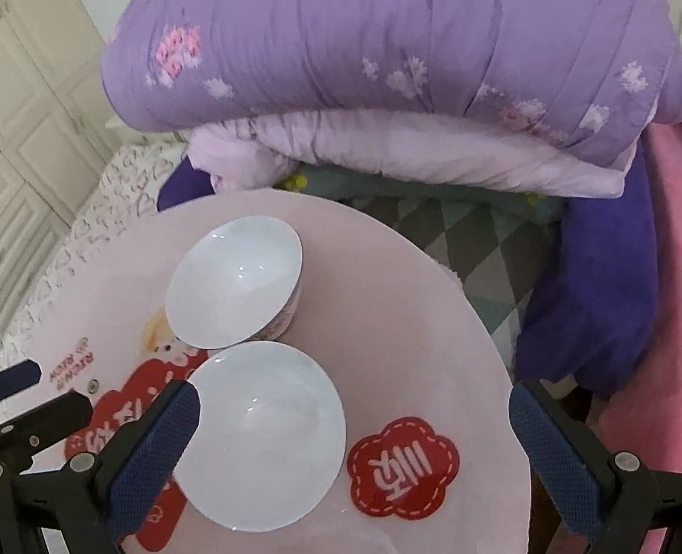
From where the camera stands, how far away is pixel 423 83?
363 millimetres

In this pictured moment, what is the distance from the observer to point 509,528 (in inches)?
6.63

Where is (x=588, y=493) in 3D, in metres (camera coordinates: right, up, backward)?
(0.052, -0.046, -0.056)

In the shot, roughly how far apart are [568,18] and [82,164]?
6.339 ft

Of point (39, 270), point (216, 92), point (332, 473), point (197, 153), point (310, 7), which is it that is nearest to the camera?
point (332, 473)

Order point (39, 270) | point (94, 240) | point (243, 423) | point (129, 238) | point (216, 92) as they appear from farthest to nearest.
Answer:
point (39, 270)
point (94, 240)
point (216, 92)
point (129, 238)
point (243, 423)

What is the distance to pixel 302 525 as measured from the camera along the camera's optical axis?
0.20 metres

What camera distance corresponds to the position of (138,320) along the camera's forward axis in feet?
1.09

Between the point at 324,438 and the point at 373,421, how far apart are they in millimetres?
53

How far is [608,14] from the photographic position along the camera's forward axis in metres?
0.22

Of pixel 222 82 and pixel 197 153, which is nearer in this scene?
pixel 222 82

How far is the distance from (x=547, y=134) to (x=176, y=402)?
428 millimetres

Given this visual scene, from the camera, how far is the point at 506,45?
11.16 inches

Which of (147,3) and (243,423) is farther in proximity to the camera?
(147,3)

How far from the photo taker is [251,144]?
59.9 cm

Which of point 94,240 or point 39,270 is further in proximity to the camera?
point 39,270

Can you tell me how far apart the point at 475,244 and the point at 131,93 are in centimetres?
67.2

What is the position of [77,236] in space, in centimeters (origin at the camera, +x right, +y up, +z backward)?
(-101.7, 15.4, -116.9)

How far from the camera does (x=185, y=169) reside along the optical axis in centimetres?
66.7

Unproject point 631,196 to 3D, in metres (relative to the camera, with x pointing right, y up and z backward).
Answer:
(0.412, 0.114, -0.402)

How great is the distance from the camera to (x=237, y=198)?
0.39 m

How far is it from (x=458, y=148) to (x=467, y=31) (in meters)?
0.20

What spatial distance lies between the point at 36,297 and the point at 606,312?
1644mm
